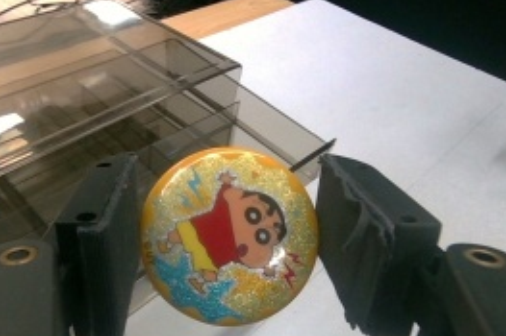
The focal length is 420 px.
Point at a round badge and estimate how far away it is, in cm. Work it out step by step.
Position in the image: (229, 231)
Edges: (228, 148), (228, 325)
Size in pixels = 325 − 148 = 177 px
True size ≈ 3.9 cm
Depth = focal length × true size / size in pixels = 420 × 3.9 / 177 = 9.3 cm
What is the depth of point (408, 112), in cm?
43.8
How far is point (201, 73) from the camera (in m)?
0.248
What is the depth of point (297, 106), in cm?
42.3
